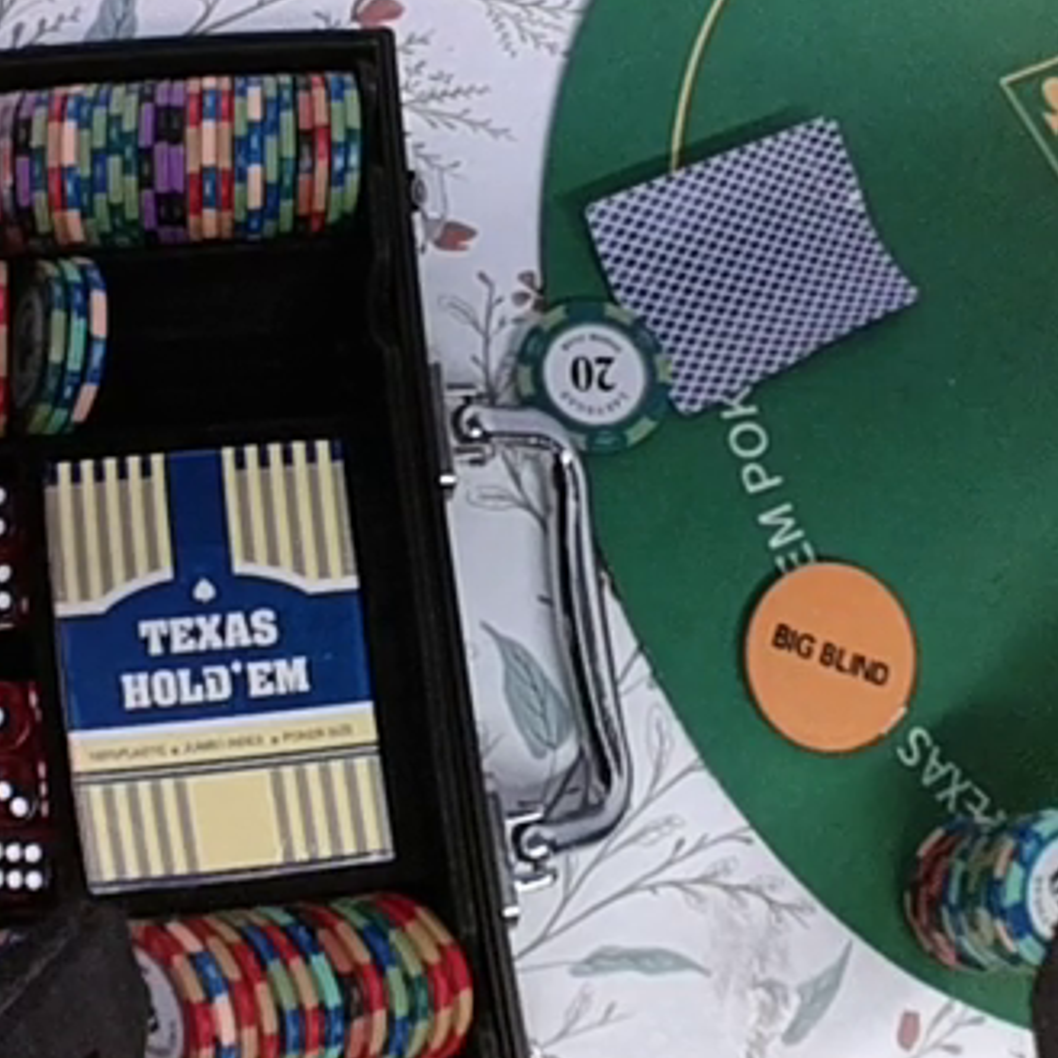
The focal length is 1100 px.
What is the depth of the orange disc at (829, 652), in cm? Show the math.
Physical size ≈ 4.8 cm
Endpoints: (829, 564), (829, 750)
Size in pixels = 750 - 564 = 186 px
Depth = focal length * physical size / size in pixels = 1100 * 4.8 / 186 = 28.4 cm
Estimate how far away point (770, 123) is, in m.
0.317
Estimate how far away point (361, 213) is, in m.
0.244
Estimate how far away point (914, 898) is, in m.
0.257
